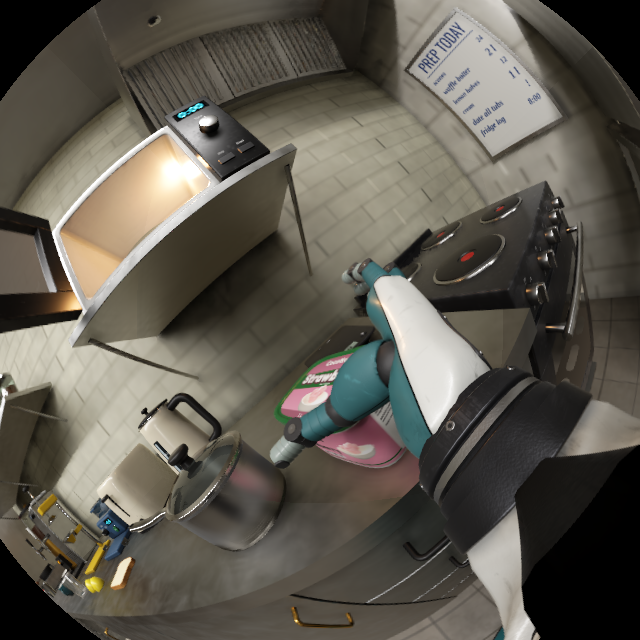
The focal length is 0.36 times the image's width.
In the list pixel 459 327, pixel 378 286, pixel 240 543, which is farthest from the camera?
pixel 459 327

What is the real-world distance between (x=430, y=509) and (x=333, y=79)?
173.4 cm

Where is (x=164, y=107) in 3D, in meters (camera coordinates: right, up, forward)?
(-0.629, 0.860, 0.506)

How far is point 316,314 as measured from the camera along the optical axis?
2.599 ft

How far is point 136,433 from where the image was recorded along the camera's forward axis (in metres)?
0.612

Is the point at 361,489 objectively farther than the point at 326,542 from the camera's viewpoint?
Yes

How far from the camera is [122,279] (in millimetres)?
280

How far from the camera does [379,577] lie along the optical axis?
171mm

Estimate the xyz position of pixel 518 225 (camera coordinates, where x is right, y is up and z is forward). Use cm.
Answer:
(42.4, 20.2, 34.2)

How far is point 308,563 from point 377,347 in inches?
8.96

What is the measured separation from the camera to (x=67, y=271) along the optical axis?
0.273 metres

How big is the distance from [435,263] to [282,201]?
443 millimetres

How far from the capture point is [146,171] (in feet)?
1.248

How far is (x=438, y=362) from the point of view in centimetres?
7.3

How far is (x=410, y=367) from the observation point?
7.9cm

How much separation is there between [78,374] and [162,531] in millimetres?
683

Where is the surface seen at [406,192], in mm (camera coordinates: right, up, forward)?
(394, 580, 904)

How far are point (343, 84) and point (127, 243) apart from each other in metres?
1.373

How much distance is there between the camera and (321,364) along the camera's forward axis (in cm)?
32.1

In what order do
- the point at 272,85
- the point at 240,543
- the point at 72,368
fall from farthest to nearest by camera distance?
1. the point at 272,85
2. the point at 72,368
3. the point at 240,543

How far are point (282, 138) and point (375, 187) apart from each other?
0.451 m

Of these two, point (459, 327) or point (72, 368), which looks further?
point (72, 368)

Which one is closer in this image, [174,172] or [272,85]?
[174,172]
